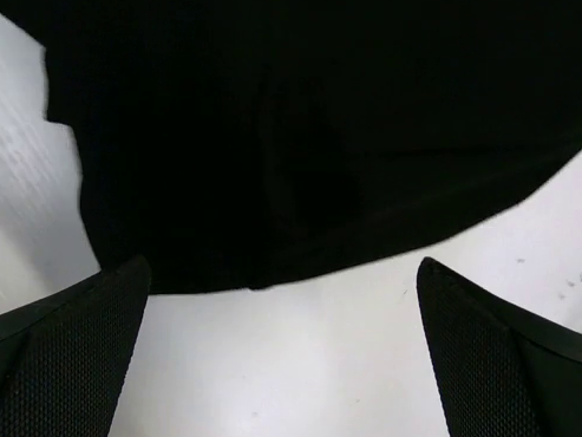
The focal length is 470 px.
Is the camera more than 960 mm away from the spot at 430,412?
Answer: Nope
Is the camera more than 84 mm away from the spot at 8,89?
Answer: Yep
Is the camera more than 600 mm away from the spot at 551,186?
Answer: Nope
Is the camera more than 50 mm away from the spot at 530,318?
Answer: Yep
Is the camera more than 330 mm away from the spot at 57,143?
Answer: Nope
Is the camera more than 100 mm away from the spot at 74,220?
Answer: Yep
